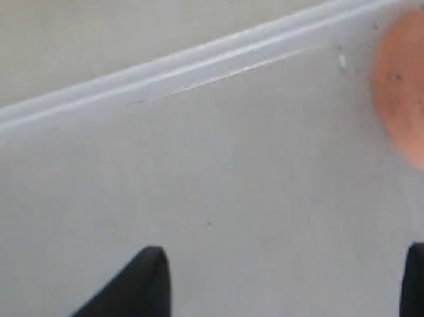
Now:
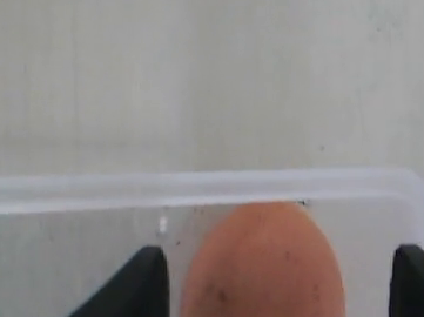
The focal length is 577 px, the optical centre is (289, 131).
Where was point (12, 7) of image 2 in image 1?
out of view
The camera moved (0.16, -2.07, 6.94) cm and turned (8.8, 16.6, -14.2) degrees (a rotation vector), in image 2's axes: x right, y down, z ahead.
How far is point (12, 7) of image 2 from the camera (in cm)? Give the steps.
Match in image 1: out of view, so can't triangulate
Depth by eye ~ 15.8 cm
